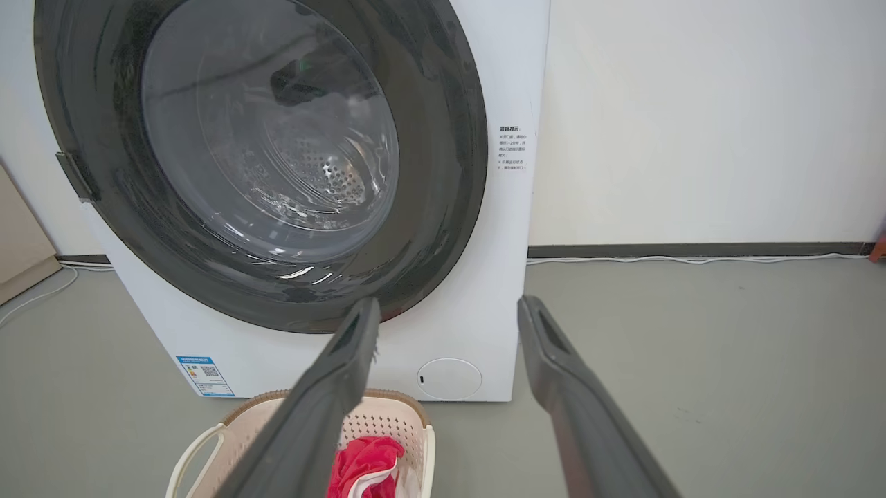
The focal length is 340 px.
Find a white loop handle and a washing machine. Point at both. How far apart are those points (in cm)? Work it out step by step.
White loop handle: pixel (217, 429), depth ≈ 44.3 cm
Washing machine: pixel (296, 137), depth ≈ 41.5 cm
Offset across the image ≈ 39.5 cm
Depth offset = 44.3 - 41.5 = 2.8 cm
Total distance = √(offset across the image² + depth offset²) = √(39.5² + 2.8²) = 39.6 cm
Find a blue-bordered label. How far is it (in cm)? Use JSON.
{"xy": [198, 365], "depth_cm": 60.1}
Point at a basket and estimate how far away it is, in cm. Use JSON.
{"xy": [389, 413], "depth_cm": 49.5}
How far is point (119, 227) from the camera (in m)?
0.418
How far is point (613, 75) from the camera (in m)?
0.726
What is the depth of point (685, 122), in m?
0.771
